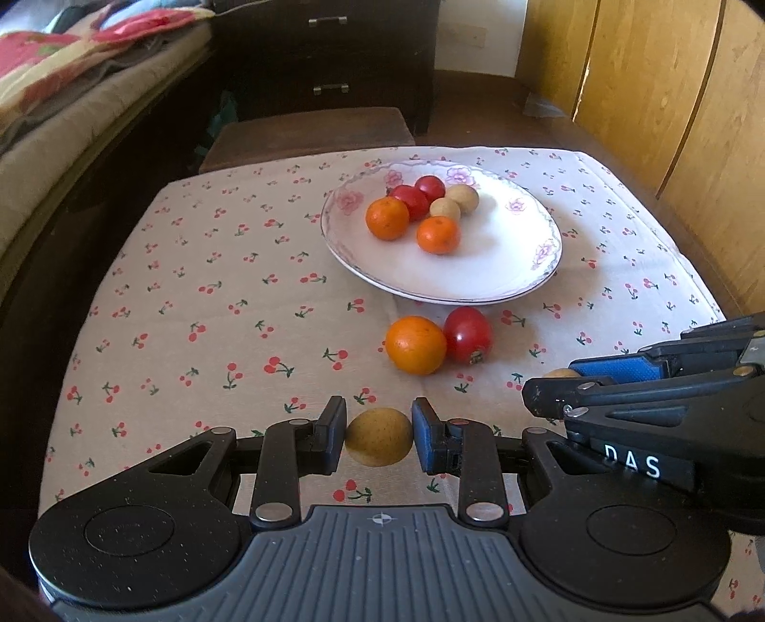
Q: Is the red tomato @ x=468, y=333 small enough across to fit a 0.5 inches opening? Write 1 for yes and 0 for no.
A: 0
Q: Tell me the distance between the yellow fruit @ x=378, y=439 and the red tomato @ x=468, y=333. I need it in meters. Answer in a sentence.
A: The red tomato @ x=468, y=333 lies at a distance from the yellow fruit @ x=378, y=439 of about 0.095 meters.
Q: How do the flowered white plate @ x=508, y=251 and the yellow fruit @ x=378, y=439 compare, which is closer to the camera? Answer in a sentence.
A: For the flowered white plate @ x=508, y=251 versus the yellow fruit @ x=378, y=439, closer to the camera is the yellow fruit.
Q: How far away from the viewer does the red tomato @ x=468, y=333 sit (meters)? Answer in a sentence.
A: Along the camera's viewing axis, the red tomato @ x=468, y=333 is 0.204 meters out.
